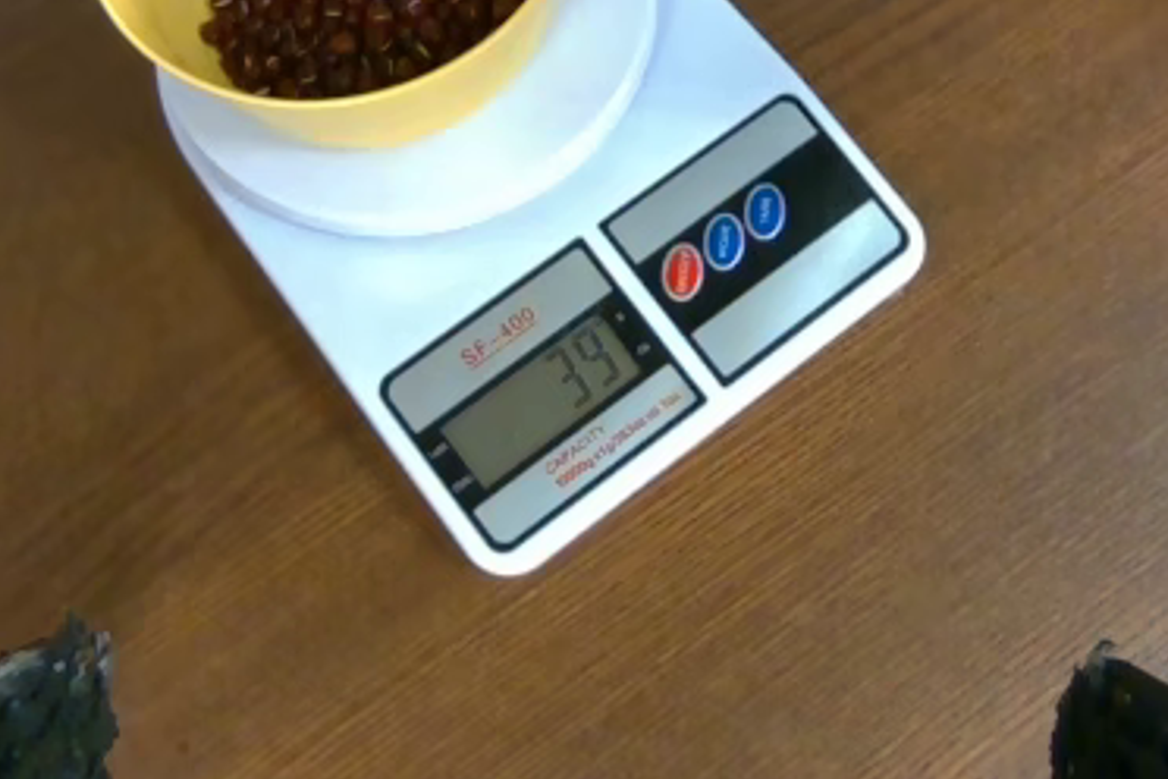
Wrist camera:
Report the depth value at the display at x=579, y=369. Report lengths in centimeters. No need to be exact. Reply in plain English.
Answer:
The z-distance from the camera to the display at x=579, y=369 is 27 cm.
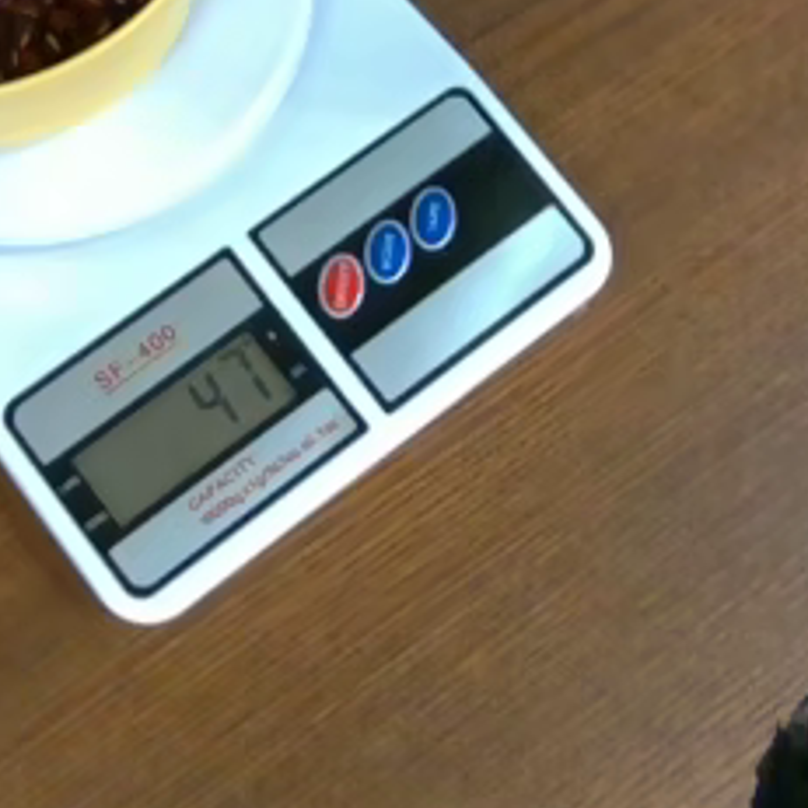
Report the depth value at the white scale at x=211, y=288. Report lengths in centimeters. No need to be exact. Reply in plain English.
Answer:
The z-distance from the camera to the white scale at x=211, y=288 is 28 cm.
